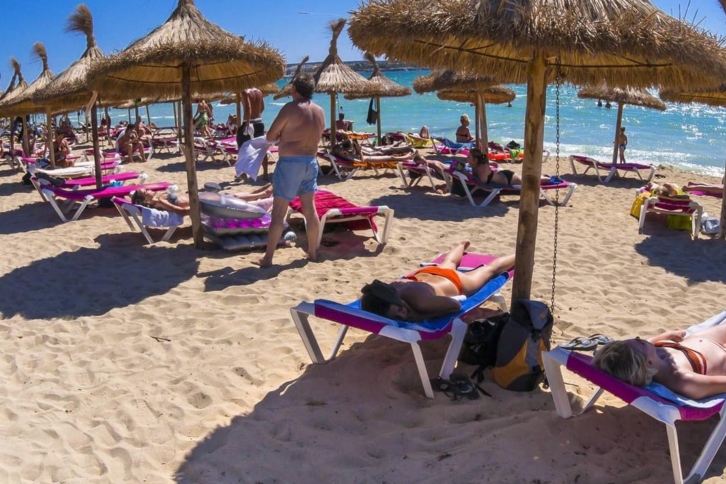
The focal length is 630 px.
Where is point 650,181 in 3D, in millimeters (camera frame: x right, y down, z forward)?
(5127, -1069, 11102)

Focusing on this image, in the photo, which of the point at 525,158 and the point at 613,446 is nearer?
the point at 613,446

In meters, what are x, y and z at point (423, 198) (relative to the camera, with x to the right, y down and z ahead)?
(0.88, -0.62, 9.07)

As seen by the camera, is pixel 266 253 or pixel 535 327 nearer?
pixel 535 327

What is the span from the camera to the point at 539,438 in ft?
9.43

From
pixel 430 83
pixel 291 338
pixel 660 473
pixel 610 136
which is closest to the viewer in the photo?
pixel 660 473

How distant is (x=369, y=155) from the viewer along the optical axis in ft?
38.4

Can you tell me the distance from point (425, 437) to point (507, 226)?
4.78 metres

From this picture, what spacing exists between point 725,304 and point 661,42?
2.70 metres

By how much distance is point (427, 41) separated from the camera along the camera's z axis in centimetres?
339

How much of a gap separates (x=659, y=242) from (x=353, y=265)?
356 centimetres

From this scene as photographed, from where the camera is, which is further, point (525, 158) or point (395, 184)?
point (395, 184)

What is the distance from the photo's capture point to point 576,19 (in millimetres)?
2993

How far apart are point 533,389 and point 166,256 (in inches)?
151

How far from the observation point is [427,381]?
321cm

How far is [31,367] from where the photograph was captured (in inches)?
149

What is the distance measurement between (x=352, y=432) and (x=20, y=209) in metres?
7.89

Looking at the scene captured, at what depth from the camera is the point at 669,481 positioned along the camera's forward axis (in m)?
2.61

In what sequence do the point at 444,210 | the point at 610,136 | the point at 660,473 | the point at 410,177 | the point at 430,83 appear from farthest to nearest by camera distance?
the point at 610,136 > the point at 430,83 > the point at 410,177 > the point at 444,210 > the point at 660,473

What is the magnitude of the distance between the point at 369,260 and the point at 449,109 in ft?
145

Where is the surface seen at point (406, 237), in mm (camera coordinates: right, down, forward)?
(464, -41, 6621)

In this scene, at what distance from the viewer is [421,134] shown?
17574mm

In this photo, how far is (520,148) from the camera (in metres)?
17.0
